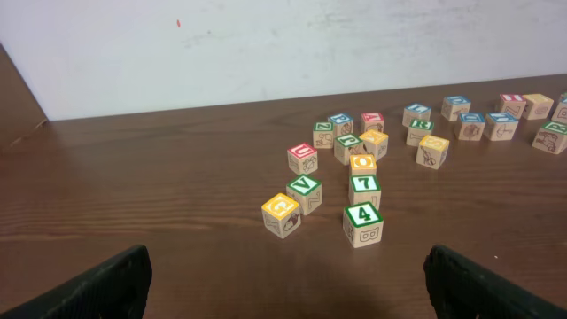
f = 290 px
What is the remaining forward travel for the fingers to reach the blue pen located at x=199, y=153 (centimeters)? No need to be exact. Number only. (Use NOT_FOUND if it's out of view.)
NOT_FOUND
Give a pixel on a yellow block, and its distance along the optical axis in centimeters. (Use NOT_FOUND if it's out of view.)
x=281, y=215, 29 centimeters
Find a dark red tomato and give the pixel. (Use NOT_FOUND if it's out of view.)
NOT_FOUND
